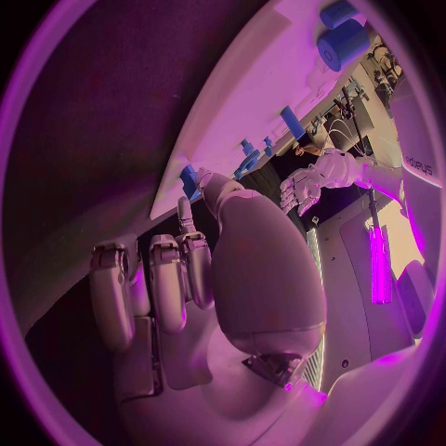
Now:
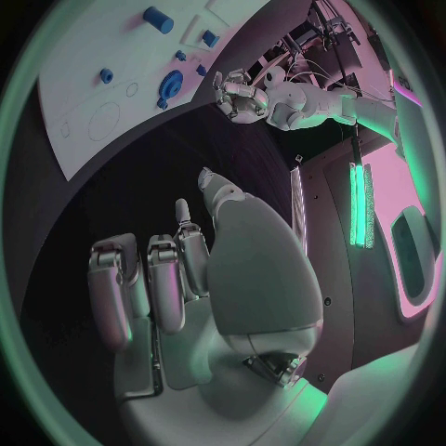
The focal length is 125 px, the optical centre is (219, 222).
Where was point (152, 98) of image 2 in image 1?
[234, 168]
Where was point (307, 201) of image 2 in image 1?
[324, 263]
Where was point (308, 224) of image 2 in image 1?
[325, 286]
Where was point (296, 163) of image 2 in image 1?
[313, 225]
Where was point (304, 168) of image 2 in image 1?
[320, 230]
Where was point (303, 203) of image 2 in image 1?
[320, 266]
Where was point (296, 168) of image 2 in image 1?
[313, 229]
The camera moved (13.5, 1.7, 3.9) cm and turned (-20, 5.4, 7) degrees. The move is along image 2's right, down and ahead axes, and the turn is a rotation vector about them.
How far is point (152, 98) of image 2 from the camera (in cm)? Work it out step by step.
Match in image 1: (234, 168)
Lens distortion: too large to triangulate
Depth by eye ≈ 19.6 cm
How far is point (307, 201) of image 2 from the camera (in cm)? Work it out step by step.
Match in image 1: (324, 263)
Lens distortion: too large to triangulate
Depth by eye ≈ 182.4 cm
